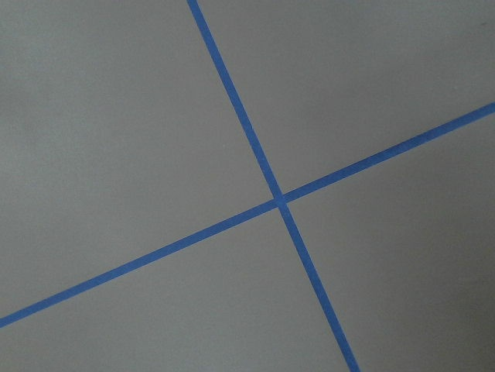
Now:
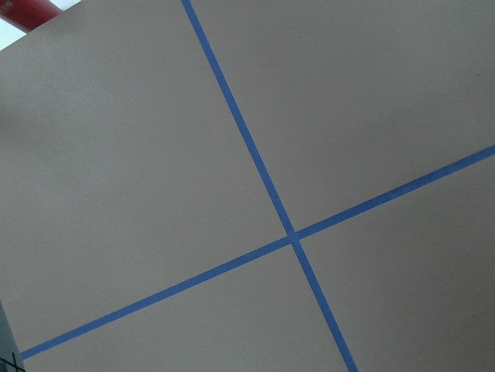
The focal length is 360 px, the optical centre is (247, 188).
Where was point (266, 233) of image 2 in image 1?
[251, 196]
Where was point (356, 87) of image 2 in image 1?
[352, 34]
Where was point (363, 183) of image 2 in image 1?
[358, 141]
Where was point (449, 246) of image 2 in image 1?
[447, 209]
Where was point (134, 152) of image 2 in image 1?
[103, 105]
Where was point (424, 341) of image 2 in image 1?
[418, 310]
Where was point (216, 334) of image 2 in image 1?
[195, 306]
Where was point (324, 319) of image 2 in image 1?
[312, 288]
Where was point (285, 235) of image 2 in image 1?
[272, 198]
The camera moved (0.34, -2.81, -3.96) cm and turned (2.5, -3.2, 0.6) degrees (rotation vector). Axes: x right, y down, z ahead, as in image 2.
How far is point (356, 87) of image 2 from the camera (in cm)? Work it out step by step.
Same point in image 1: (352, 34)
Lens distortion: small
Corrected for the turn = (352, 34) rotated by (-2.5, 3.2, -0.6) degrees = (371, 49)
Parallax in y = 49 - 87 = -38 px
Pixels from centre = 49 - 188 = -139 px
Depth = (focal length · move down - pixels from centre · move ahead) / parallax = (360 · (-2.81) - (-139) · (-3.96)) / (-38) = (-1011.6 - 550.44) / (-38) = -1562.04 / (-38) = 41.1 cm
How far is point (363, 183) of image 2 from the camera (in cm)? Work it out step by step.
Same point in image 1: (358, 141)
Lens distortion: small
Corrected for the turn = (358, 141) rotated by (-2.5, 3.2, -0.6) degrees = (379, 155)
Parallax in y = 155 - 183 = -28 px
Pixels from centre = 155 - 188 = -33 px
Depth = (focal length · move down - pixels from centre · move ahead) / parallax = (360 · (-2.81) - (-33) · (-3.96)) / (-28) = (-1011.6 - 130.68) / (-28) = -1142.28 / (-28) = 40.8 cm
